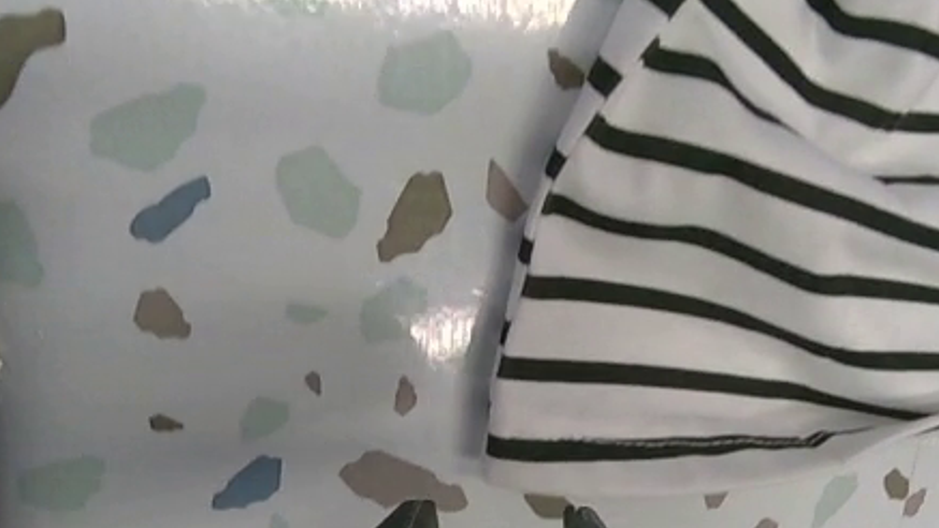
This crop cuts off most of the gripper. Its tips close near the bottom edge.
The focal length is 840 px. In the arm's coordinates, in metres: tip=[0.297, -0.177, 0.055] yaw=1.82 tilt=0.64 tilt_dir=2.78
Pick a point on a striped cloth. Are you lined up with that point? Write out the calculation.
Striped cloth: pixel (882, 189)
Spot straight below the gripper: (426, 430)
Offset right in the picture ≈ 0.125 m
Offset up in the picture ≈ 0.049 m
Picture right, in the arm's axes = (cos(yaw), sin(yaw)) = (cos(1.82), sin(1.82)) = (-0.247, 0.969)
Picture up, in the arm's axes = (-sin(yaw), cos(yaw)) = (-0.969, -0.247)
Move = offset right · picture right + offset up · picture up = 0.125 · (-0.247, 0.969) + 0.049 · (-0.969, -0.247) = (-0.078, 0.109) m
New position = tip + move = (0.297, -0.177) + (-0.078, 0.109) = (0.219, -0.068) m
Distance to move = √((-0.078)² + 0.109²) = 0.134 m
Lined up (within 0.02 m)? 0.134 ≥ 0.02, so no
